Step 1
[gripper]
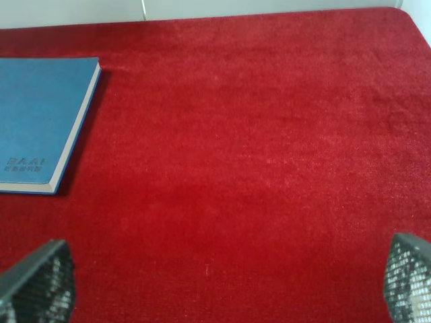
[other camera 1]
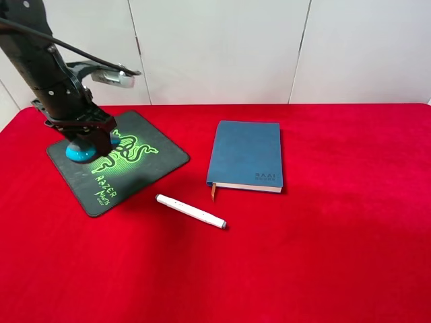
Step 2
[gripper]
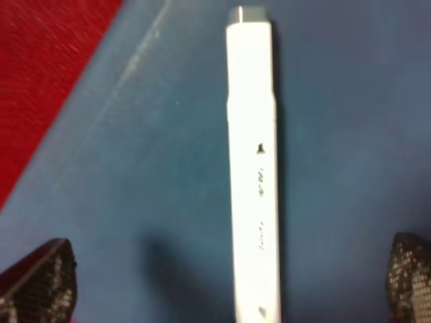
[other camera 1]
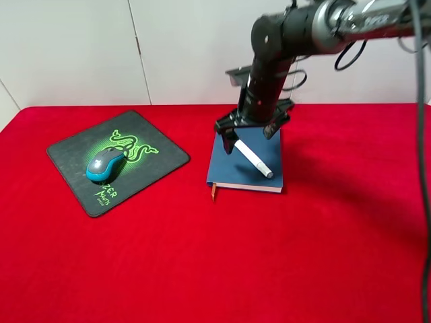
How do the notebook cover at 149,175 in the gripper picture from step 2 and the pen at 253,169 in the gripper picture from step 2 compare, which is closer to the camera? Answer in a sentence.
Between the pen at 253,169 in the gripper picture from step 2 and the notebook cover at 149,175 in the gripper picture from step 2, the nearer to the camera turns out to be the pen.
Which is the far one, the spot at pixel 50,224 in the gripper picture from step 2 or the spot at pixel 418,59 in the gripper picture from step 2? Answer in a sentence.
For the spot at pixel 50,224 in the gripper picture from step 2 versus the spot at pixel 418,59 in the gripper picture from step 2, the deeper object is the spot at pixel 50,224 in the gripper picture from step 2.
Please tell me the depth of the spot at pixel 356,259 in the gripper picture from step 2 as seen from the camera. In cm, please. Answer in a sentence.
Measured from the camera, the spot at pixel 356,259 in the gripper picture from step 2 is 15.0 cm away.
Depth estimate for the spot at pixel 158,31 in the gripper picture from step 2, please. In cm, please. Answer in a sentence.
The spot at pixel 158,31 in the gripper picture from step 2 has a depth from the camera of 13.8 cm.
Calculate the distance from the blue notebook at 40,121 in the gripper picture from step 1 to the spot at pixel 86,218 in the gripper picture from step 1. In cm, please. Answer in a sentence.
The direct distance between the blue notebook at 40,121 in the gripper picture from step 1 and the spot at pixel 86,218 in the gripper picture from step 1 works out to 14.0 cm.
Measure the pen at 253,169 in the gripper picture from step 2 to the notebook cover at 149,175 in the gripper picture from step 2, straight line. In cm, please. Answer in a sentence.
Between the pen at 253,169 in the gripper picture from step 2 and the notebook cover at 149,175 in the gripper picture from step 2, the distance is 4.2 cm.
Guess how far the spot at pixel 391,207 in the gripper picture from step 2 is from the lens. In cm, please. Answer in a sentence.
The spot at pixel 391,207 in the gripper picture from step 2 sits 14.5 cm from the camera.
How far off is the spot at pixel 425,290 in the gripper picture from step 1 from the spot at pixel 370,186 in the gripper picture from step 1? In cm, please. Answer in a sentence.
Measured in 3D, the distance from the spot at pixel 370,186 in the gripper picture from step 1 to the spot at pixel 425,290 in the gripper picture from step 1 is 33.5 cm.
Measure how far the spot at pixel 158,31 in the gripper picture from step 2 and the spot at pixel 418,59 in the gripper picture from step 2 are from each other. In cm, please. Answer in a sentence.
distance from the spot at pixel 158,31 in the gripper picture from step 2 to the spot at pixel 418,59 in the gripper picture from step 2 is roughly 8.6 cm
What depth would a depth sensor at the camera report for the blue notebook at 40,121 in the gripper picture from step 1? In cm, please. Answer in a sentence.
The depth of the blue notebook at 40,121 in the gripper picture from step 1 is 47.5 cm.
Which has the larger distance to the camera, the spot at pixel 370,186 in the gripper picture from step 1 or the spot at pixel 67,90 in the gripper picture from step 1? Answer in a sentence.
Between the spot at pixel 370,186 in the gripper picture from step 1 and the spot at pixel 67,90 in the gripper picture from step 1, the more distant from the lens is the spot at pixel 67,90 in the gripper picture from step 1.
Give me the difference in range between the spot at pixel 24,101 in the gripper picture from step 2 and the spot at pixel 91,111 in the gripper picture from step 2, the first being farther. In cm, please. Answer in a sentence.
Seen from the camera, the spot at pixel 24,101 in the gripper picture from step 2 lies further off than the spot at pixel 91,111 in the gripper picture from step 2 by about 2.5 cm.
